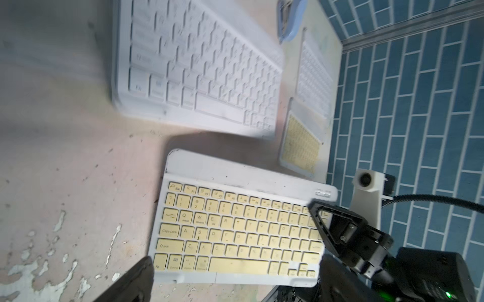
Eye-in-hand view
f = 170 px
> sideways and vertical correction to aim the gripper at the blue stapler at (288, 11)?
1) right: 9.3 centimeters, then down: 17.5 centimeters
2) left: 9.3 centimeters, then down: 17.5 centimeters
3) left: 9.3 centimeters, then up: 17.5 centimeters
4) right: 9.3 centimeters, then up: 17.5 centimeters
4
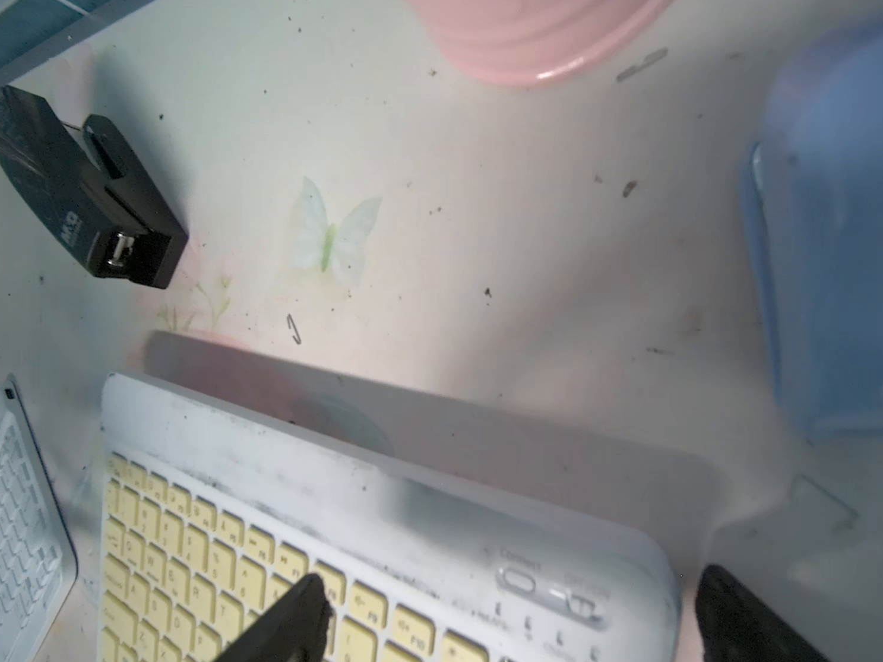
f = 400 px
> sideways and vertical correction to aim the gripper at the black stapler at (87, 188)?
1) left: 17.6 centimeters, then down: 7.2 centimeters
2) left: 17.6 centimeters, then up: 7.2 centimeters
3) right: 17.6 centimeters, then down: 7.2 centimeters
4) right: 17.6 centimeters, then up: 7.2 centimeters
2
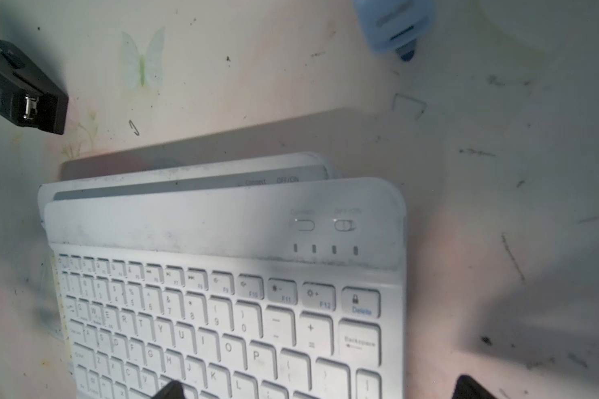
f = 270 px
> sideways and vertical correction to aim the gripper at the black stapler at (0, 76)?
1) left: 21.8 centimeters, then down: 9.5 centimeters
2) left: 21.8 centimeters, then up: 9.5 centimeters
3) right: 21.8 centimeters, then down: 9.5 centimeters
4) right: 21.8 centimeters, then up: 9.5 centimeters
2
